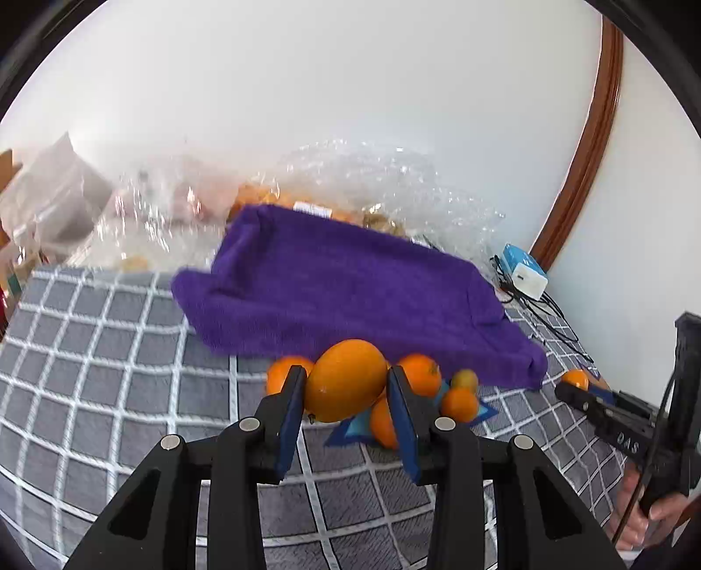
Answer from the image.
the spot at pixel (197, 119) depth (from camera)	328 mm
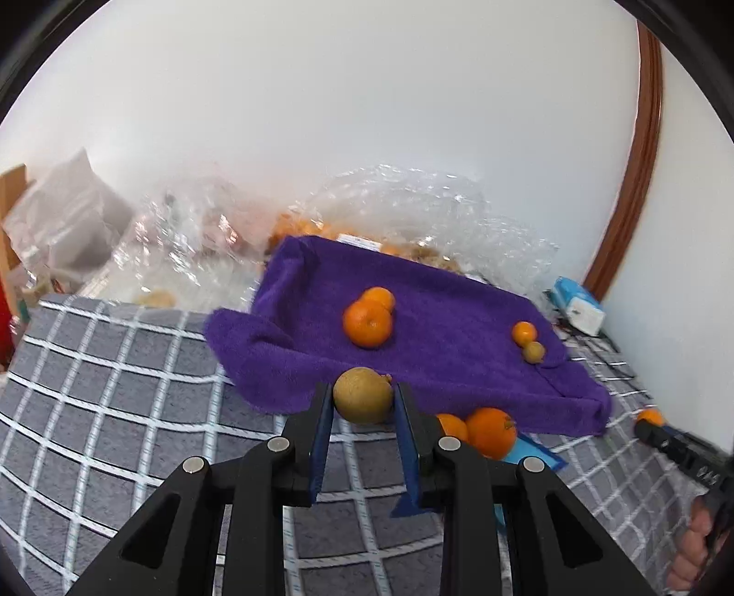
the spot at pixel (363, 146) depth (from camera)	404 mm
